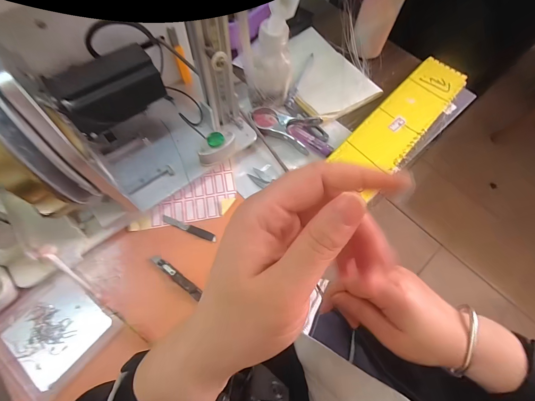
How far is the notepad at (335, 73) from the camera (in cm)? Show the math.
Edges: (289, 40), (362, 106)
True span across the line of sight ≈ 17.9 cm
Apparent span = sqrt((362 - 289)^2 + (106 - 40)^2) = 98 px
Focal length ≈ 260 px
Distance from the camera = focal length * true span / apparent span = 260 * 17.9 / 98 = 47.5 cm
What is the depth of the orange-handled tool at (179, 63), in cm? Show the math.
Edges: (170, 27), (188, 84)
True span across the line of sight ≈ 9.1 cm
Apparent span = sqrt((188 - 170)^2 + (84 - 27)^2) = 60 px
Distance from the camera = focal length * true span / apparent span = 260 * 9.1 / 60 = 39.4 cm
